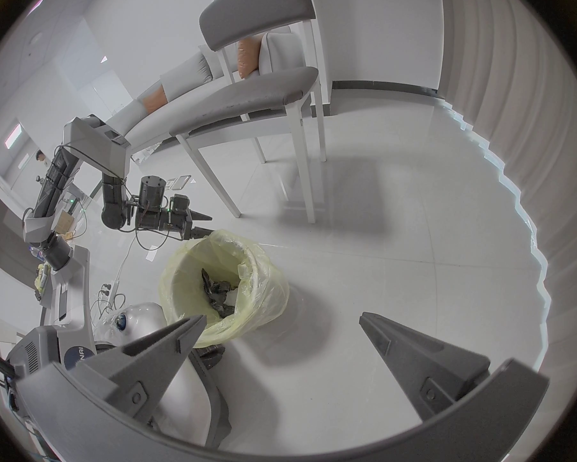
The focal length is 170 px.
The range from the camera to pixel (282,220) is 650 millimeters.
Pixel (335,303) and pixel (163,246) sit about 851 millimeters from each other.
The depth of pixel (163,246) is 735 millimeters.
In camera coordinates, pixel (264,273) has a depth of 300 millimeters.
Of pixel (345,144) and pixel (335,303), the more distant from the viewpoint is pixel (345,144).
